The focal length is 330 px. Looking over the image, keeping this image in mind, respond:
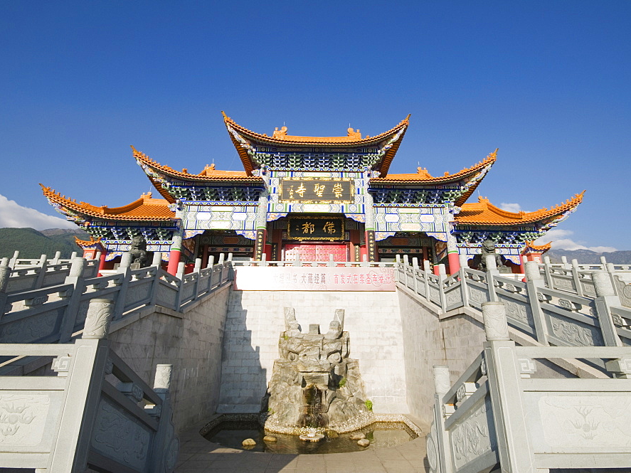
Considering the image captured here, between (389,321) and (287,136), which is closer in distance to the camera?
(389,321)

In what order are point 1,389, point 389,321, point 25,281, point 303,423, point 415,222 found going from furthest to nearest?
point 415,222
point 389,321
point 303,423
point 25,281
point 1,389

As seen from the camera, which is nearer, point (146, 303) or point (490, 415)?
point (490, 415)

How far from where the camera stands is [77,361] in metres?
2.64

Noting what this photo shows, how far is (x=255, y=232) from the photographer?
1524 centimetres

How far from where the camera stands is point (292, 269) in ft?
40.2

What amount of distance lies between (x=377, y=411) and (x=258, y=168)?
11939 mm

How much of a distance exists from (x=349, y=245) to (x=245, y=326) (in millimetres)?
7470

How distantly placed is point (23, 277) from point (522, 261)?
17621mm

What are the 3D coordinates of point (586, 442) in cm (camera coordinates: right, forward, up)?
(208, 249, -157)

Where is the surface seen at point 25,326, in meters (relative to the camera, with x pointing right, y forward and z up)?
(-3.70, 4.23, -1.15)

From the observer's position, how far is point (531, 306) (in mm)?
5101

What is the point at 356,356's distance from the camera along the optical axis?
430 inches

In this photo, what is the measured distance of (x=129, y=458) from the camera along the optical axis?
10.4 feet

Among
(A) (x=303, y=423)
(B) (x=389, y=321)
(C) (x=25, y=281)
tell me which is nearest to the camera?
(C) (x=25, y=281)

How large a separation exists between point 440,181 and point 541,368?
11763mm

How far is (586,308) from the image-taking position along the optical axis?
21.5 ft

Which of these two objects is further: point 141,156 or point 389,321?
point 141,156

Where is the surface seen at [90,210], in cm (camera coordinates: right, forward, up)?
(-1012, 1492, 120)

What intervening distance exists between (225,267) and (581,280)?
9845 mm

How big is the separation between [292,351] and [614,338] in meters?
8.12

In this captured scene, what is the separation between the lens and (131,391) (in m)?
3.23

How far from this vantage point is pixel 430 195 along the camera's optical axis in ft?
51.3
